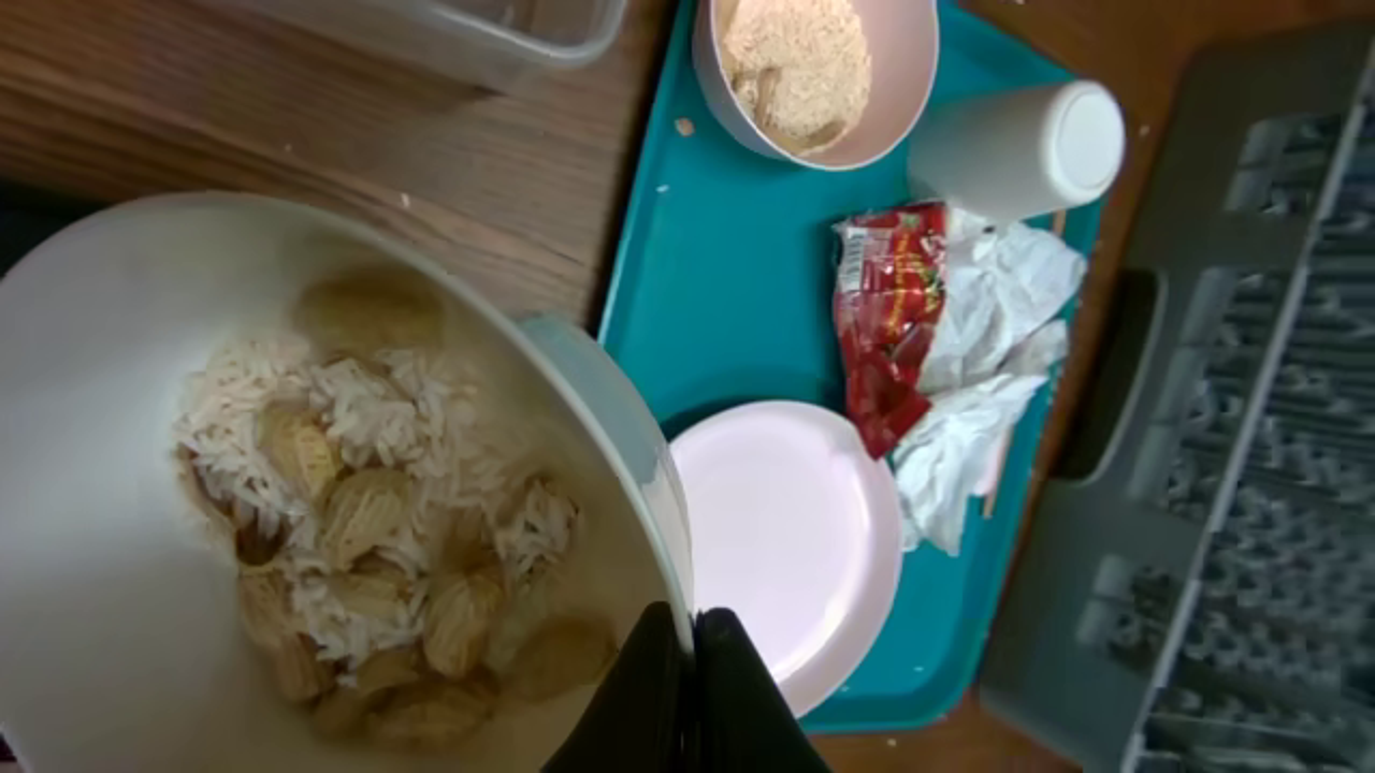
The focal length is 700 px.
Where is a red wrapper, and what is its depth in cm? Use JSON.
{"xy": [890, 288], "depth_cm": 37.0}
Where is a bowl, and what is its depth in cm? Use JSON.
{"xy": [905, 82], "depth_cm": 33.6}
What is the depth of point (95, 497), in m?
0.114
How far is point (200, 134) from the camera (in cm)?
25.6
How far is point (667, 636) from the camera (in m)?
0.081
